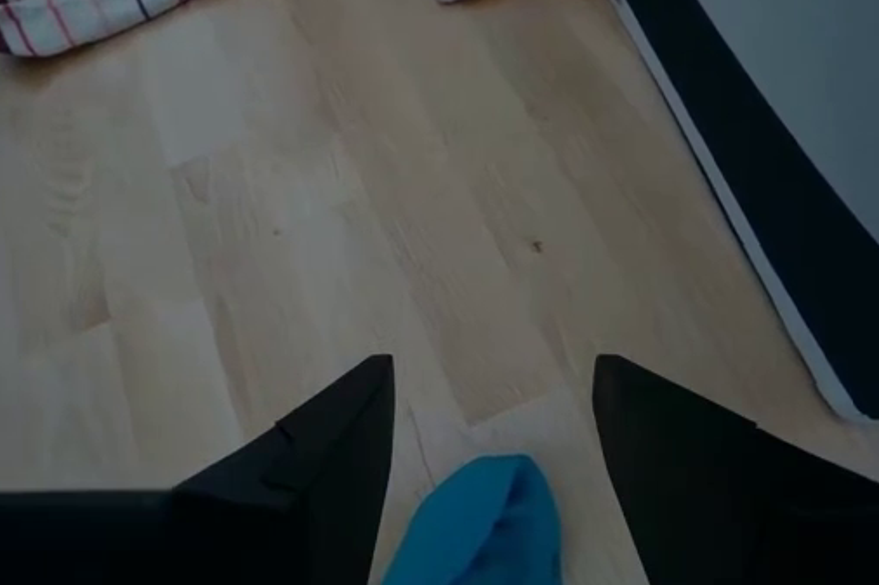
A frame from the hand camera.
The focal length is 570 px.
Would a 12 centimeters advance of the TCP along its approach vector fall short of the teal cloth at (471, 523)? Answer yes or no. No
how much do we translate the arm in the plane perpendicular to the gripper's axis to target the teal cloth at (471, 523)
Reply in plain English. The lateral and vertical move bringing the gripper in line with the teal cloth at (471, 523) is 0 centimeters left and 9 centimeters down.
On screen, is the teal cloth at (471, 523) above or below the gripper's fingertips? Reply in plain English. The teal cloth at (471, 523) appears below the gripper's fingertips in the photo.
